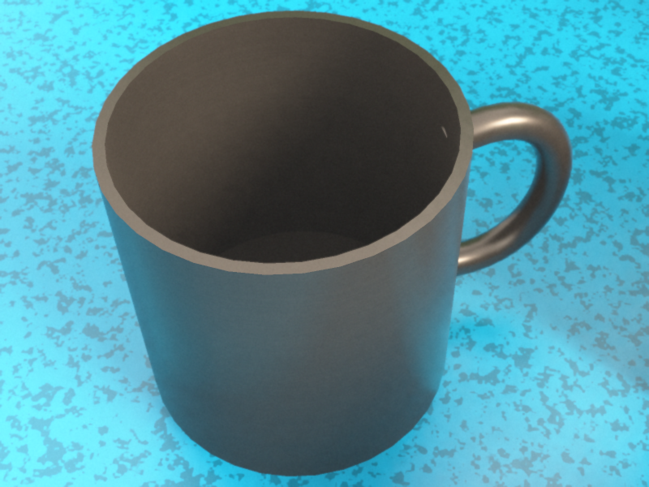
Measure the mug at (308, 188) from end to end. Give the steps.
Physical size: about 12.2 cm
Edges: (167, 408), (406, 37)
Size in the image = sqrt((406 - 167)^2 + (408 - 37)^2) = 441 px
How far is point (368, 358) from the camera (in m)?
0.23
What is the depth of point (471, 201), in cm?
33.4
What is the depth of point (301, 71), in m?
0.27
